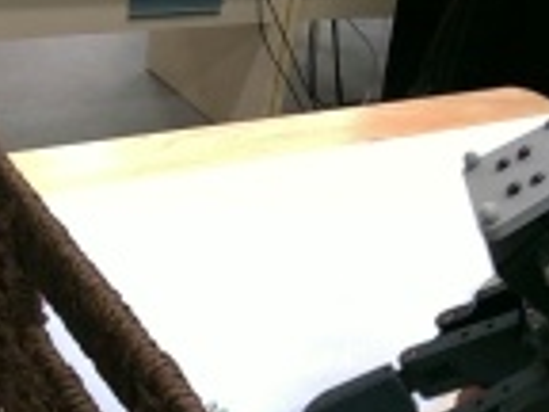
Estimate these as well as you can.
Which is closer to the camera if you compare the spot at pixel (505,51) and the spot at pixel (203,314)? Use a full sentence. From the camera's viewpoint, the closer of the spot at pixel (505,51) and the spot at pixel (203,314) is the spot at pixel (203,314).
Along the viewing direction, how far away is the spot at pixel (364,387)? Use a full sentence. The camera sees the spot at pixel (364,387) at a depth of 0.315 metres.
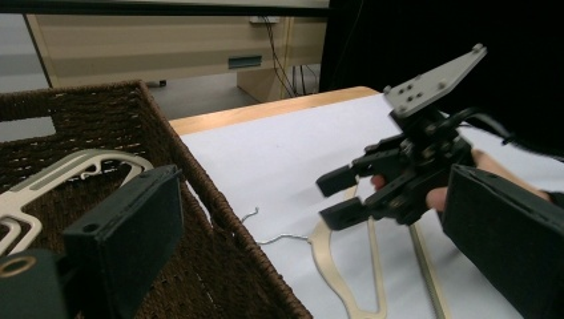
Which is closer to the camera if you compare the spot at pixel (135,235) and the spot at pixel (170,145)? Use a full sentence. From the camera's viewpoint, the closer of the spot at pixel (135,235) and the spot at pixel (170,145) is the spot at pixel (135,235).
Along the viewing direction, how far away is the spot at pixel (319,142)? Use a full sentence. The camera sees the spot at pixel (319,142) at a depth of 0.491 metres.
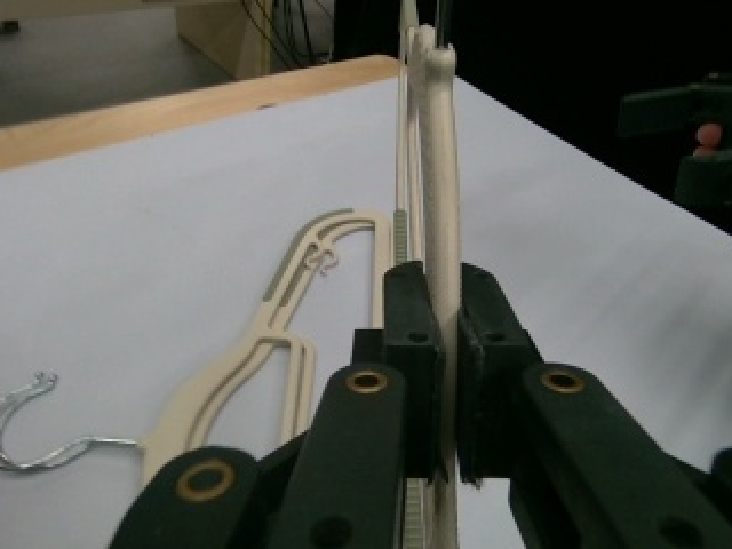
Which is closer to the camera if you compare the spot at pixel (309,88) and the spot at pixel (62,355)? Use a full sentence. From the camera's viewpoint, the closer of the spot at pixel (309,88) and the spot at pixel (62,355) is the spot at pixel (62,355).
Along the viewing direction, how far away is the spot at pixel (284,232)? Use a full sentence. The camera sees the spot at pixel (284,232) at a depth of 0.386 metres.
